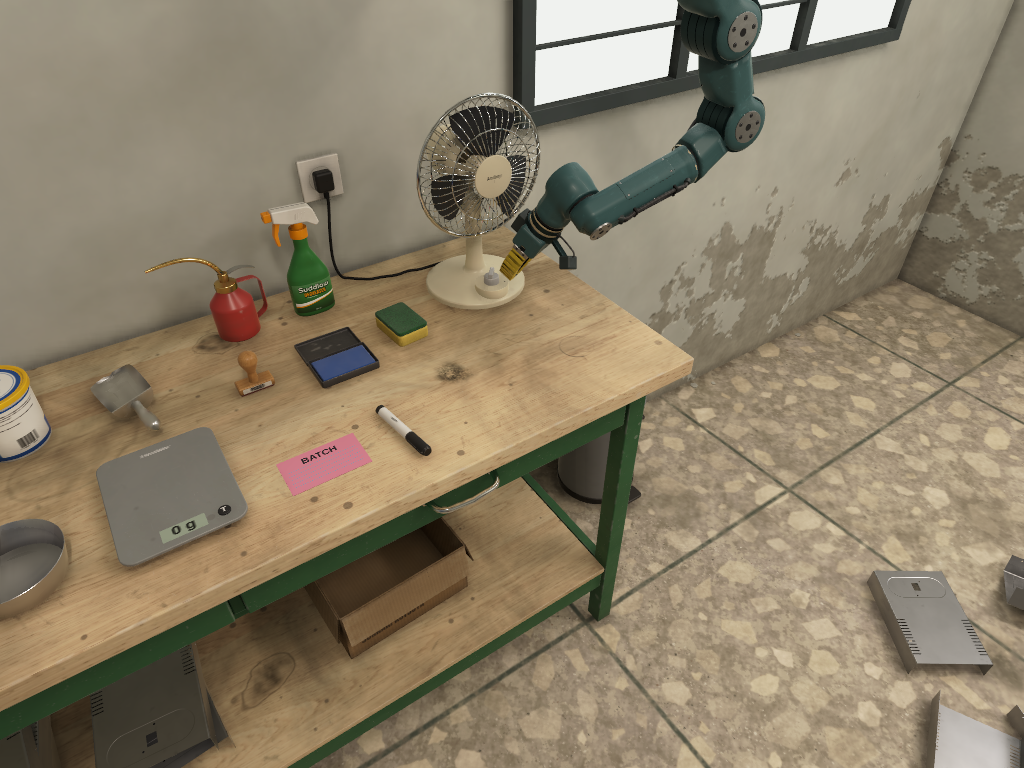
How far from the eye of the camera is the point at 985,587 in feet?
6.245

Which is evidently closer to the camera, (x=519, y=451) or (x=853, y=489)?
(x=519, y=451)

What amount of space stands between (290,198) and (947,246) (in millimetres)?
2852

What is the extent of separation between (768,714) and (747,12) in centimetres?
151.8

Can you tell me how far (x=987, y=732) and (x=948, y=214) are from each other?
2.155 metres

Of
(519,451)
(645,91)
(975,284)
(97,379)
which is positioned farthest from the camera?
(975,284)

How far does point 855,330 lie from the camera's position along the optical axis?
286.1 centimetres

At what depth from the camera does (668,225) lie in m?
2.027

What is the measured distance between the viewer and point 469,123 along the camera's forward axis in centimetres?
119.7

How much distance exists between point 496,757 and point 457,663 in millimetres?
255

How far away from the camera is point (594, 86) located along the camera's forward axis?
5.213ft

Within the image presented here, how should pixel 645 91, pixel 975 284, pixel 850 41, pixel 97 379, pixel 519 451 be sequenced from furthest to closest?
pixel 975 284 → pixel 850 41 → pixel 645 91 → pixel 97 379 → pixel 519 451

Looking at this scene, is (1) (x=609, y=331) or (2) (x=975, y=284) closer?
(1) (x=609, y=331)

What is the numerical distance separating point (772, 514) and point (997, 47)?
200.2cm

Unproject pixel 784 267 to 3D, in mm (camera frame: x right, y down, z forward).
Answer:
(1028, -440, 2545)

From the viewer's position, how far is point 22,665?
31.28 inches

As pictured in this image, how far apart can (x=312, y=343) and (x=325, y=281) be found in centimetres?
13.5

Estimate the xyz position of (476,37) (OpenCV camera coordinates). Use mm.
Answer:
(-72, -701, 1365)

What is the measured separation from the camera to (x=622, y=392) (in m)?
1.173

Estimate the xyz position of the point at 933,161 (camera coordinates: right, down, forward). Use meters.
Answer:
(1.726, -0.911, 2.761)

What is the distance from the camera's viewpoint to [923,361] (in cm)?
269.7

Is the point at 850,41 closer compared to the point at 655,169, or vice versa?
the point at 655,169

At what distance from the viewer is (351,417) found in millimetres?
1124
